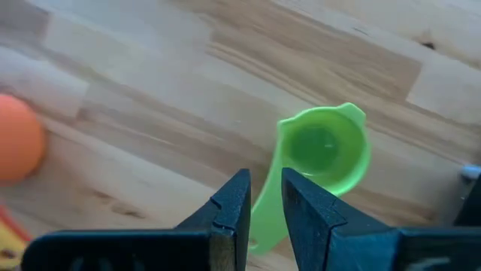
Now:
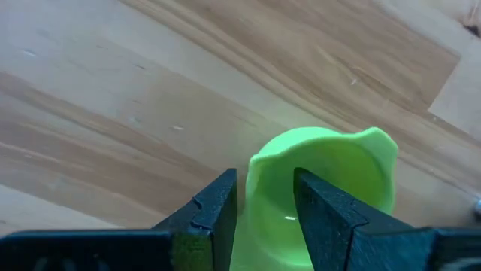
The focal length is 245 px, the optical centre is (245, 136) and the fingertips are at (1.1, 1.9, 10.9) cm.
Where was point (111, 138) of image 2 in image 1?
[200, 129]
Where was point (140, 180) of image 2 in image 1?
[217, 154]
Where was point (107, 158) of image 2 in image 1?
[198, 141]
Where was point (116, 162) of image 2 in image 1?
[204, 144]
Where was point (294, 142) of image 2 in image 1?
[302, 113]
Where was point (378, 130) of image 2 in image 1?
[351, 104]
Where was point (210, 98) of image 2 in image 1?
[254, 101]
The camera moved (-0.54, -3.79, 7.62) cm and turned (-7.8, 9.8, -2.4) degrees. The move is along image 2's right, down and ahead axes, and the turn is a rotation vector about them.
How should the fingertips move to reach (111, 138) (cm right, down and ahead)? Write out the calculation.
Match in image 1: (200, 129)
Lens distortion: small
With the camera's turn undone = (200, 129) rotated by (7.8, -9.8, 2.4) degrees = (155, 91)
Disparity in y = 91 - 138 = -47 px
Pixels from centre = 91 - 136 = -45 px
Depth = (focal length * move down - pixels from centre * move ahead) / disparity = (245 * (-3.79) - (-45) * 7.62) / (-47) = (-928.55 - (-342.9)) / (-47) = -585.65 / (-47) = 12.5 cm
Right of the camera = (x - centre x) * depth / focal length = (111 - 245) * 12.5 / 245 = -6.8 cm
Down from the camera = (y - centre y) * depth / focal length = (138 - 136) * 12.5 / 245 = 0.1 cm
Offset = (right, down, depth) - fingertips = (-6.8, 0.1, 12.5) - (1.1, 1.9, 10.9) = (-7.9, -1.8, 1.6) cm
Between the fingers? no
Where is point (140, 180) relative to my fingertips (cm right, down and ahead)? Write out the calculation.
Match in image 1: (217, 154)
Lens distortion: small
With the camera's turn undone = (217, 154) rotated by (7.8, -9.8, 2.4) degrees = (173, 118)
Disparity in y = 118 - 180 = -62 px
Pixels from centre = 118 - 136 = -18 px
Depth = (focal length * move down - pixels from centre * move ahead) / disparity = (245 * (-3.79) - (-18) * 7.62) / (-62) = (-928.55 - (-137.16)) / (-62) = -791.39 / (-62) = 12.8 cm
Right of the camera = (x - centre x) * depth / focal length = (140 - 245) * 12.8 / 245 = -5.5 cm
Down from the camera = (y - centre y) * depth / focal length = (180 - 136) * 12.8 / 245 = 2.3 cm
Offset = (right, down, depth) - fingertips = (-5.5, 2.3, 12.8) - (1.1, 1.9, 10.9) = (-6.6, 0.4, 1.9) cm
Between the fingers? no
